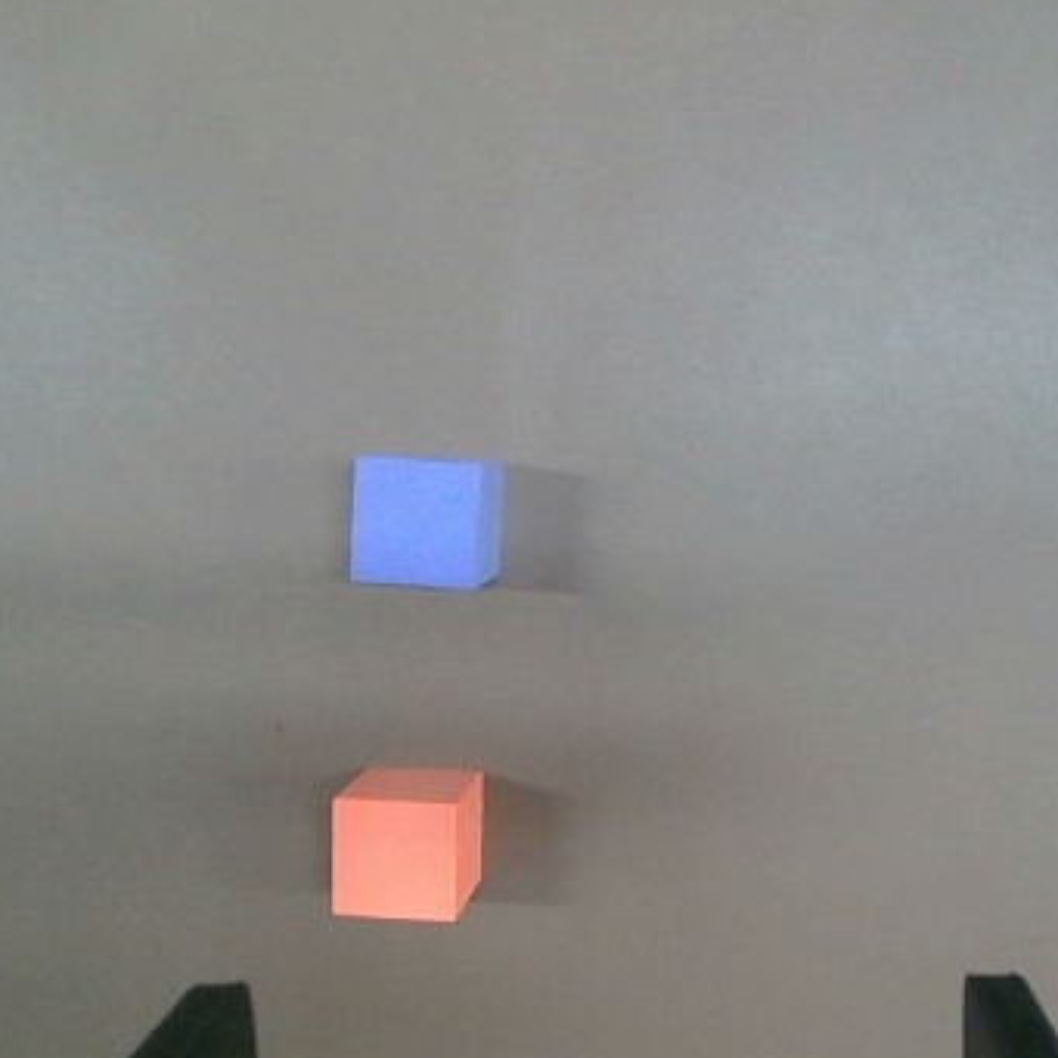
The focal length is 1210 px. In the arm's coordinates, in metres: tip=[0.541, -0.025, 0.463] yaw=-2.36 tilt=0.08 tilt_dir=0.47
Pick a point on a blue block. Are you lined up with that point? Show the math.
Blue block: at (423, 513)
Where the gripper would land: (726, 595)
Error right in the image ≈ -0.140 m
Error up in the image ≈ 0.048 m
Image right, in the arm's axes = (cos(yaw), sin(yaw)) = (cos(-2.36), sin(-2.36)) = (-0.710, -0.704)
Image up, in the arm's axes = (-sin(yaw), cos(yaw)) = (0.704, -0.710)
Move = error right · image right + error up · image up = -0.140 · (-0.710, -0.704) + 0.048 · (0.704, -0.710) = (0.133, 0.064) m
New position = tip + move = (0.541, -0.025) + (0.133, 0.064) = (0.674, 0.039) m
Distance to move = √(0.133² + 0.064²) = 0.148 m
Lined up (within 0.02 m)? 0.148 ≥ 0.02, so no
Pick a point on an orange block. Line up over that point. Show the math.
Orange block: at (404, 823)
Where the gripper would land: (726, 595)
Error right in the image ≈ -0.157 m
Error up in the image ≈ -0.104 m
Image right, in the arm's axes = (cos(yaw), sin(yaw)) = (cos(-2.36), sin(-2.36)) = (-0.710, -0.704)
Image up, in the arm's axes = (-sin(yaw), cos(yaw)) = (0.704, -0.710)
Move = error right · image right + error up · image up = -0.157 · (-0.710, -0.704) + (-0.104) · (0.704, -0.710) = (0.038, 0.184) m
New position = tip + move = (0.541, -0.025) + (0.038, 0.184) = (0.579, 0.159) m
Distance to move = √(0.038² + 0.184²) = 0.188 m
Already lined up (within 0.02 m)? 0.188 ≥ 0.02, so no
